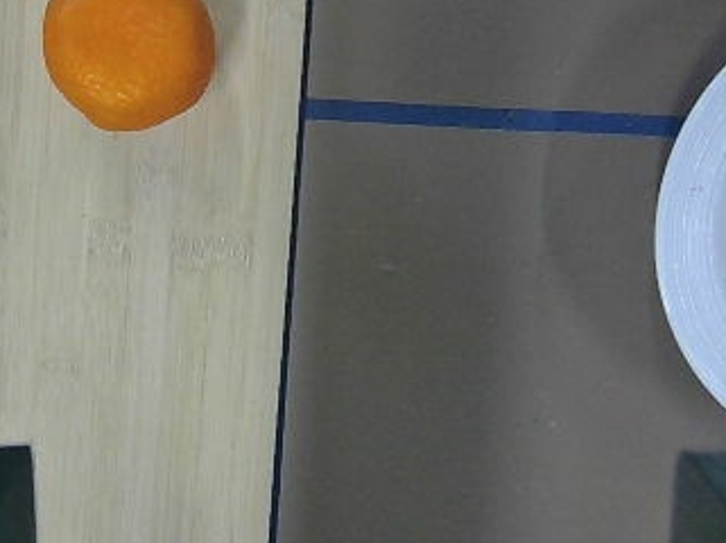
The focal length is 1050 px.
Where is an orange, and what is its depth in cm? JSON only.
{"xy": [125, 28], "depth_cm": 43.1}
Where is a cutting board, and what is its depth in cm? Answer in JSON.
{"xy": [1, 270], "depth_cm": 49.0}
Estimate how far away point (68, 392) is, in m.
0.50
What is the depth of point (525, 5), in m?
0.49
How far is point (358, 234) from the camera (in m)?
0.50
